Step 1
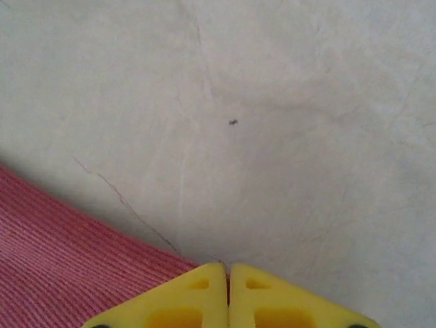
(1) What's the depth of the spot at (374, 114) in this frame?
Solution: 10.8 cm, roughly.
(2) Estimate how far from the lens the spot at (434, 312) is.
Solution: Somewhere near 11.0 cm.
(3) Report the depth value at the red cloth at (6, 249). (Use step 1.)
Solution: 12.1 cm.
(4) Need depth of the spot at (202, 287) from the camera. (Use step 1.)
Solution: About 8.2 cm from the camera.
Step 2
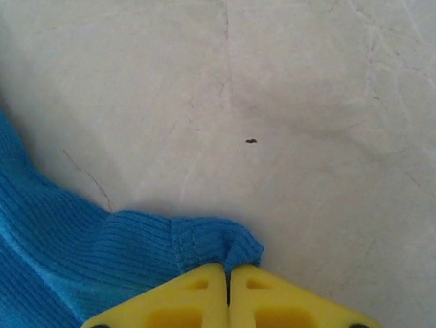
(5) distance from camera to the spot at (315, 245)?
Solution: 9.4 cm, roughly.
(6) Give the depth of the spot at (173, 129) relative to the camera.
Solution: 9.8 cm from the camera.
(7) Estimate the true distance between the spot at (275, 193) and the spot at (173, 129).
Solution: About 3.1 cm, straight-line.
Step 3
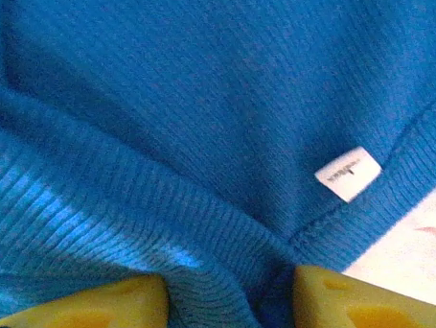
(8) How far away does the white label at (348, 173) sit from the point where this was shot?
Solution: 9.2 cm or so.
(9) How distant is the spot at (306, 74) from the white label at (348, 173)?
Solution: Around 2.8 cm.
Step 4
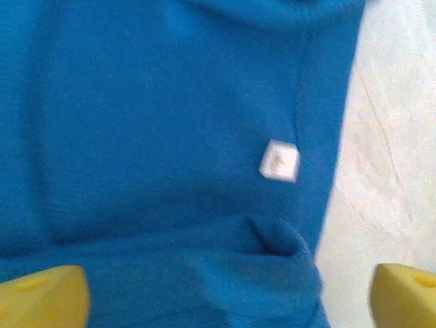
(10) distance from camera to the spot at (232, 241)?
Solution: It's roughly 13.6 cm from the lens.
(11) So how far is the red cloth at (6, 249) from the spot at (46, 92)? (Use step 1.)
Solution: Estimated: 5.2 cm.
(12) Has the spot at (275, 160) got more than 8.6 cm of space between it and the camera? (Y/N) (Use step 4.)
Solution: Y
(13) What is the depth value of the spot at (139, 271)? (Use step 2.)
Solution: I'd estimate 9.8 cm.
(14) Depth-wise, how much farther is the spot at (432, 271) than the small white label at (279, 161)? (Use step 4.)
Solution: The spot at (432, 271) is farther by 3.3 cm.
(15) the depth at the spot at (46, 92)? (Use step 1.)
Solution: I'd say 12.1 cm.
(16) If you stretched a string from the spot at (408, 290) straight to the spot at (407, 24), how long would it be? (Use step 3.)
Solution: My estimate is 8.5 cm.
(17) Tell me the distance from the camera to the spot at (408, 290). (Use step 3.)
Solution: It's 12.1 cm away.
